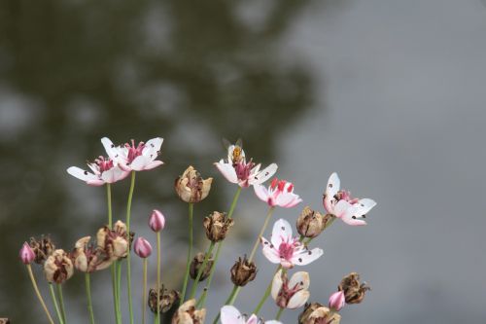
measured depth of the brown seed capsule near (192, 186) (m): 0.430
direct distance the withered flower head near (88, 257)–the dried seed pod near (353, 288) (m): 0.104
the slender stalk near (189, 251) distance from viewpoint (m): 0.445
camera range to the green stem near (219, 250) (m): 0.443
3D dist the brown seed capsule near (192, 186) to the green stem near (219, 250) (m): 0.032
the pink and white flower near (288, 247) distance to camera (m): 0.419
depth reading for the dried seed pod near (353, 288) (m): 0.425
